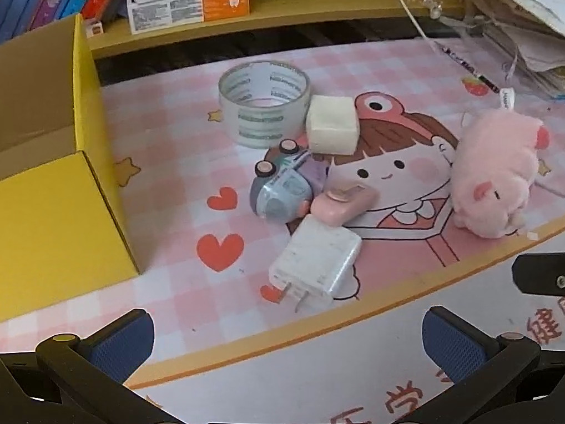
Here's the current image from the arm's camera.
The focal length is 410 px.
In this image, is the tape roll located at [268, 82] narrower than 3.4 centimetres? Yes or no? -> No.
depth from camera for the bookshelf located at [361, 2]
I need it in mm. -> The bookshelf located at [361, 2] sits about 510 millimetres away.
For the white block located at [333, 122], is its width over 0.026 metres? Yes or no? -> Yes.
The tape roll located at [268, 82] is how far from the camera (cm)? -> The camera is 40.2 centimetres from the tape roll located at [268, 82].
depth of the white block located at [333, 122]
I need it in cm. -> I'd estimate 35.0 centimetres.
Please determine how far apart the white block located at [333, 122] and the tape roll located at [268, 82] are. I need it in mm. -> It comes to 95 millimetres.
